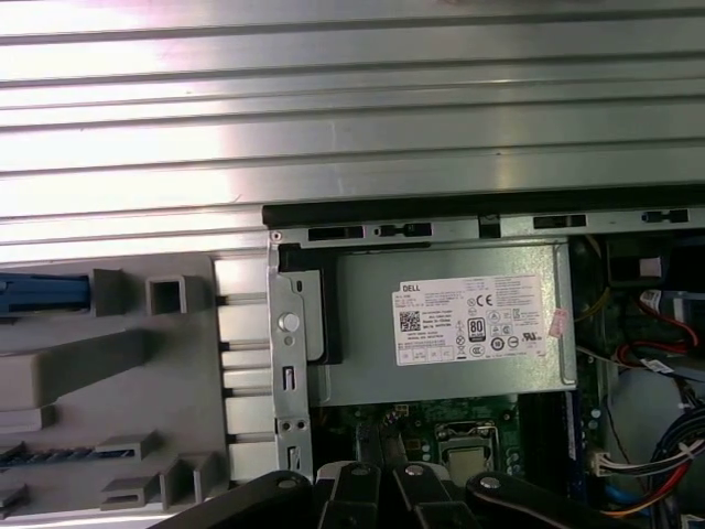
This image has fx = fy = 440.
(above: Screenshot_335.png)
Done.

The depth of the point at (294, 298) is 0.208m.
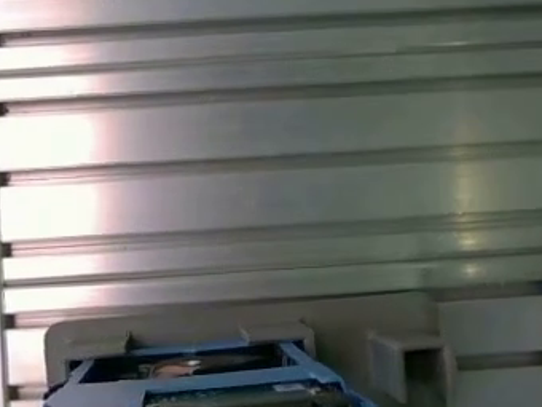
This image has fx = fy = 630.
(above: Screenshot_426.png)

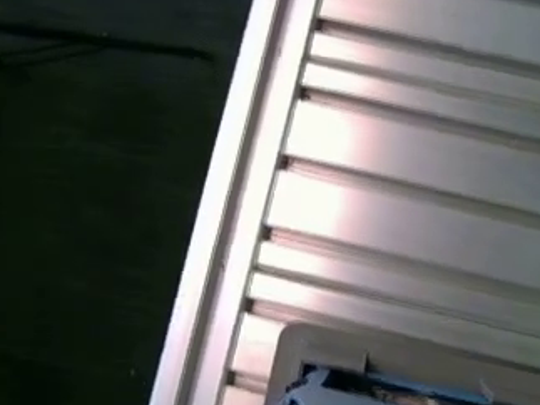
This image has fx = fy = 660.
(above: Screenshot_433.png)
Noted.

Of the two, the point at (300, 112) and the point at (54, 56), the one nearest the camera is the point at (300, 112).
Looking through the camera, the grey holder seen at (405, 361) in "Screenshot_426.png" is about 0.343m away.
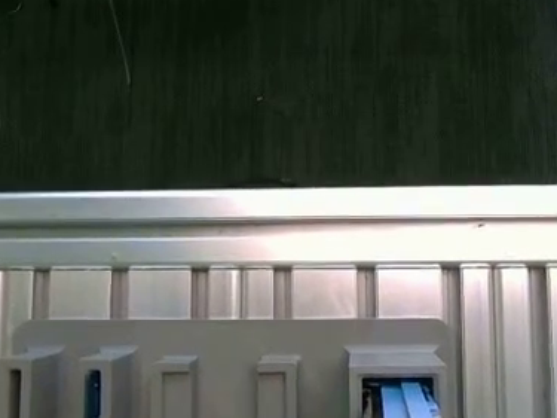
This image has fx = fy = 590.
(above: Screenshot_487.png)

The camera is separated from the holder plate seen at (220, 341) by 0.264m.
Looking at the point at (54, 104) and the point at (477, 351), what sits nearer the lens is the point at (477, 351).
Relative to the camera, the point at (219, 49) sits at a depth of 1.078m.
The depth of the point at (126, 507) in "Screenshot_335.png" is 0.340m.
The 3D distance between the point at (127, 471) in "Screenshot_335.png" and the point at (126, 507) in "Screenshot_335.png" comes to 0.030m.
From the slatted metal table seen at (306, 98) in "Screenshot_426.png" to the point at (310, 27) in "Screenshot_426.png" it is 0.039m.
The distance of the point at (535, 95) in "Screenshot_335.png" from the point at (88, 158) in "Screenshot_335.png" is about 0.395m.
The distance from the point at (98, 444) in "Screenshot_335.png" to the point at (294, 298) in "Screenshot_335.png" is 0.258m.
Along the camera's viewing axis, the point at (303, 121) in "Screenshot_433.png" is 0.352m out.
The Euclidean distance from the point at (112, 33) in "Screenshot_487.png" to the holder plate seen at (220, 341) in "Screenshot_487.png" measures 0.962m.
